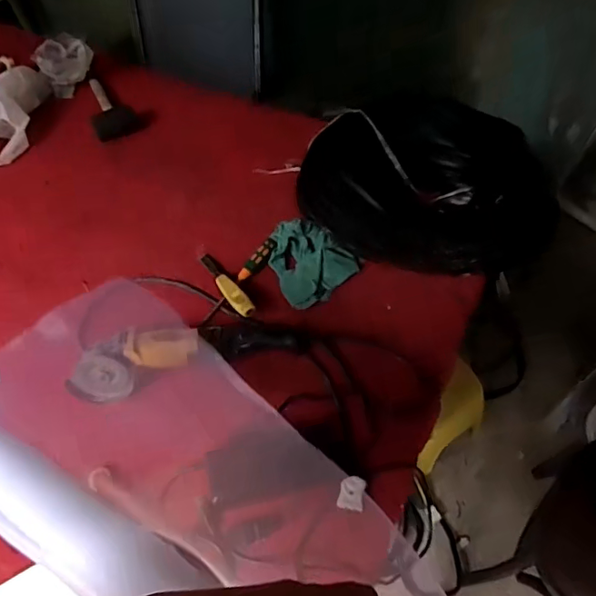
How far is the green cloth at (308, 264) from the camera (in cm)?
95.7
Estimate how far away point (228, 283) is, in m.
0.924
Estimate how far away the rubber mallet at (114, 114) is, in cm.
126.3
